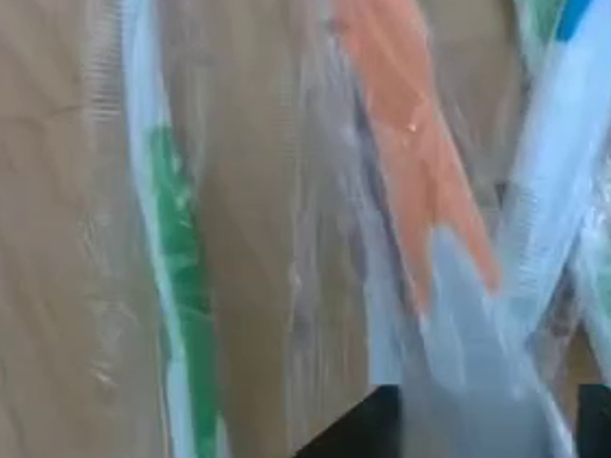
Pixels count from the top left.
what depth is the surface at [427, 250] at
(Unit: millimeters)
It's 118mm away.

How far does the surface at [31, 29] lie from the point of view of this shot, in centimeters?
12.9cm or so.

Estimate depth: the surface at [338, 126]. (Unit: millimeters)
About 127mm from the camera.

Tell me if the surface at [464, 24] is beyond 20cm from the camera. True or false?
False.

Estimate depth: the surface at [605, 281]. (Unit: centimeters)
12.2cm or so.

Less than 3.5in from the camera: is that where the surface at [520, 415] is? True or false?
False.

